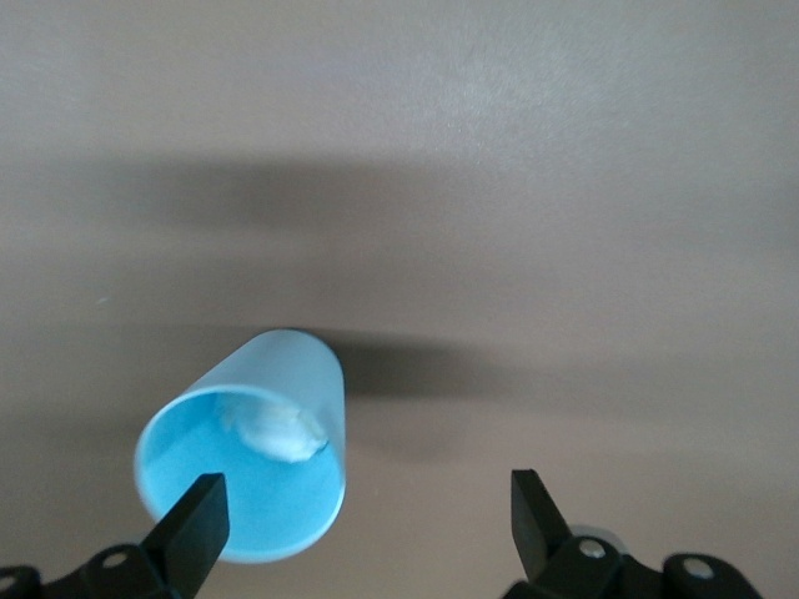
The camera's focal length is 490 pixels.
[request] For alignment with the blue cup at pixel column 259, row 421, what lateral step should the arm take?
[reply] Best guess: 2.4 inches left.
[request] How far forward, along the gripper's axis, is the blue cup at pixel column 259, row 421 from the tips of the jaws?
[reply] That'd be 3.0 inches.
